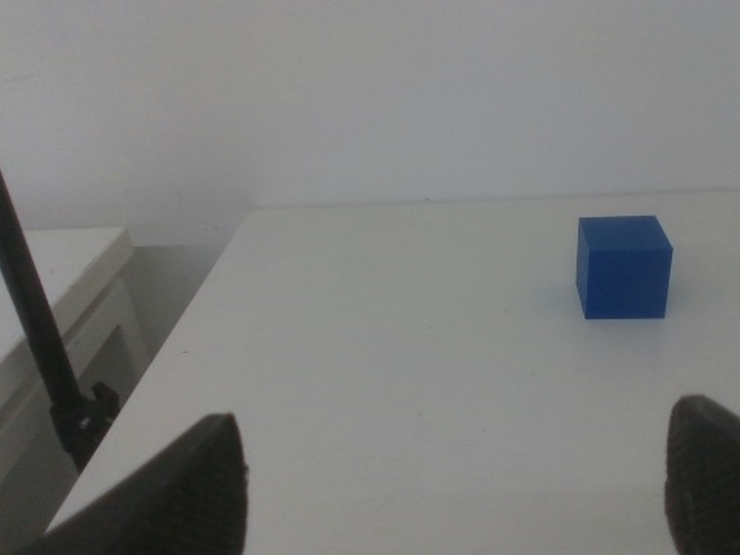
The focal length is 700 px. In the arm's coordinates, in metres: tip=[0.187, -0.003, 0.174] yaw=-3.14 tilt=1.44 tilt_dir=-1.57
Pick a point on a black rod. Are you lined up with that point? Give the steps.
Black rod: pixel (16, 253)
Where the gripper would land if lowered straight down: below the image
Gap right in the image ~ -0.259 m
Gap up in the image ~ 0.285 m
Image right, in the arm's axes = (cos(yaw), sin(yaw)) = (cos(-3.14), sin(-3.14)) = (-1.000, -0.002)
Image up, in the arm's axes = (-sin(yaw), cos(yaw)) = (0.002, -1.000)
Move = gap right * image right + gap up * image up = -0.259 * (-1.000, -0.002) + 0.285 * (0.002, -1.000) = (0.260, -0.284) m
Goal = tip + move = (0.187, -0.003) + (0.260, -0.284) = (0.447, -0.287) m
Distance to move = sqrt(0.260**2 + (-0.284)**2) = 0.385 m
Lined up (within 0.02 m)? 0.385 >= 0.02, so no
